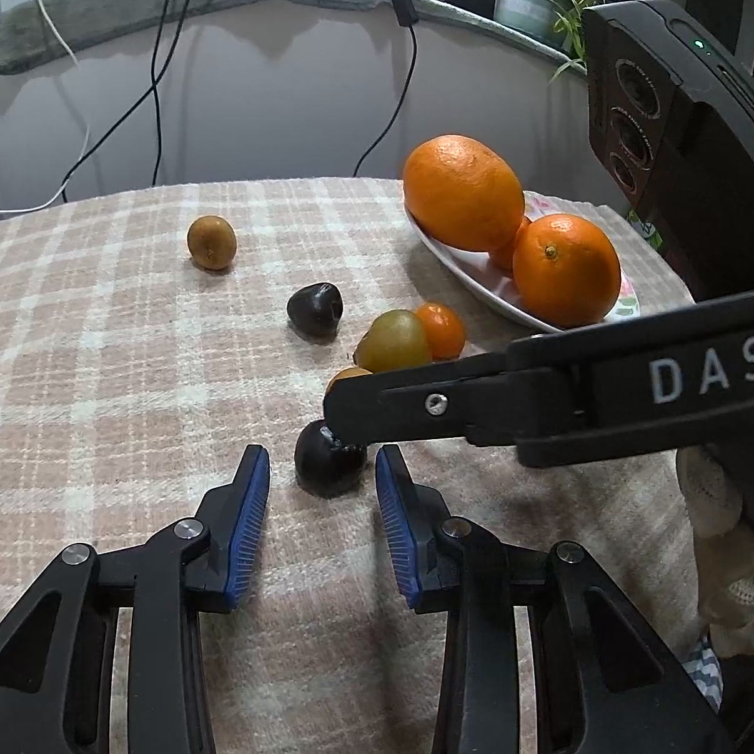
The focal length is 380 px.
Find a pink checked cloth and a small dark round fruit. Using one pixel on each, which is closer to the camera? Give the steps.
Pink checked cloth: pixel (19, 348), depth ~ 14.9 cm
Small dark round fruit: pixel (329, 462), depth ~ 12.3 cm
Comparison: 12.3 < 14.9
Closer to the camera: small dark round fruit
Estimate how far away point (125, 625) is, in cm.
8.8
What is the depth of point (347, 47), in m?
0.326
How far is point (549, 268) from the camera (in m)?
0.161
